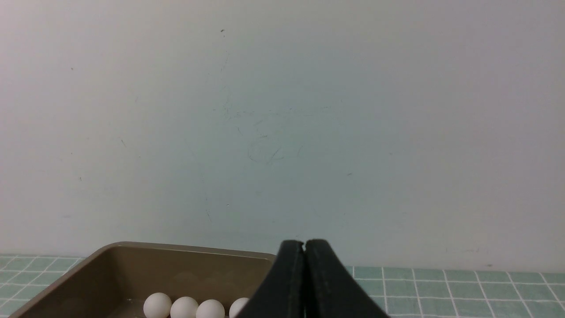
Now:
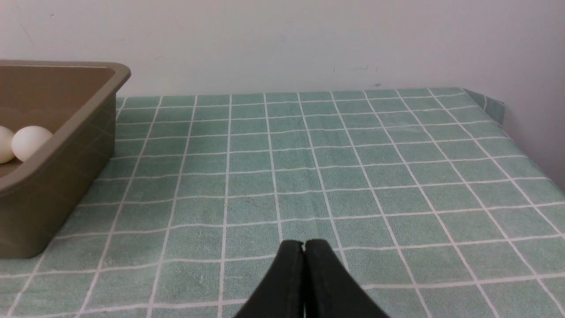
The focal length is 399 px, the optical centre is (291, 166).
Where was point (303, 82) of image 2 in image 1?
[417, 259]
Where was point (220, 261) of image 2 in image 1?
out of view
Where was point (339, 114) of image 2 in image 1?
[451, 298]
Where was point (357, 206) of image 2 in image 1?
out of view
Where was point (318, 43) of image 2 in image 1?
[431, 230]
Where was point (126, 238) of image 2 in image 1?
out of view
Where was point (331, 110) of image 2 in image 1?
[444, 293]
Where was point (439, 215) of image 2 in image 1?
out of view
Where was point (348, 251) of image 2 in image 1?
out of view
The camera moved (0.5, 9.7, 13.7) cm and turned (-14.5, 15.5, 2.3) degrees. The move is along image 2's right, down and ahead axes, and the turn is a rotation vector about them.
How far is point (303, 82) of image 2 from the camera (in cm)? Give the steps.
Match in image 1: (417, 259)
Lens distortion: small
Without the rotation = (417, 259) rotated by (14.5, -15.5, -2.3) degrees = (304, 151)
Shift in y = 151 - 82 = 69 px
Pixels from centre = 151 - 166 = -15 px
Depth = (focal length * move down - pixels from centre * move ahead) / shift = (399 * 9.7 - (-15) * 13.7) / 69 = (3870.3 - (-205.5)) / 69 = 4075.8 / 69 = 59.1 cm
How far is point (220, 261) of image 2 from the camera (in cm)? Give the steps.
Match in image 1: out of view, so can't triangulate
Estimated depth: about 32.1 cm
